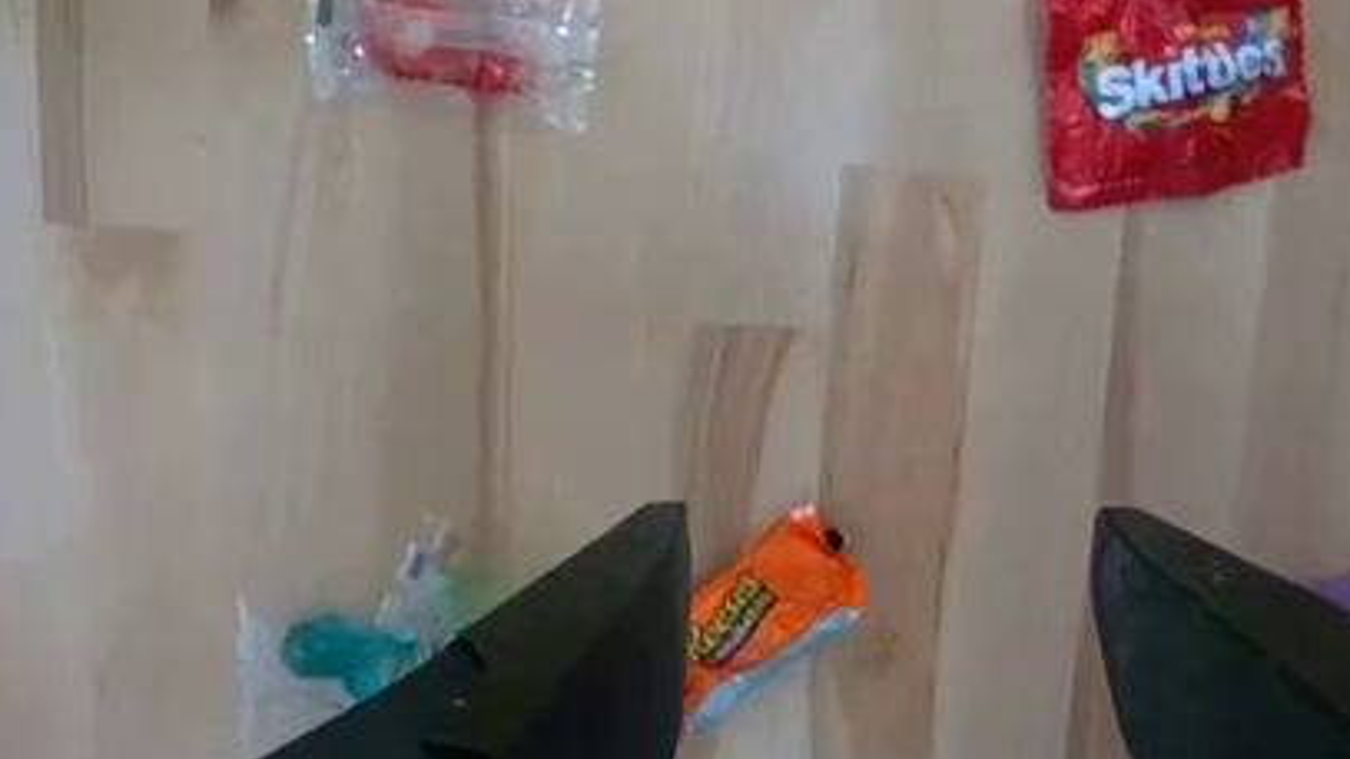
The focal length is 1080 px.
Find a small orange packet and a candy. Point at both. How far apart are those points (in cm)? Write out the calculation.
Small orange packet: pixel (777, 601), depth ≈ 31.4 cm
Candy: pixel (1175, 104), depth ≈ 30.4 cm
Offset across the image ≈ 18.2 cm
Depth offset = 31.4 - 30.4 = 1.0 cm
Total distance = sqrt(offset across the image^2 + depth offset^2) = sqrt(18.2^2 + 1.0^2) = 18.2 cm
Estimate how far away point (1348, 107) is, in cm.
32.5
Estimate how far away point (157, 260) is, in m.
0.295
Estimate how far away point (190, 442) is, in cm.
30.3
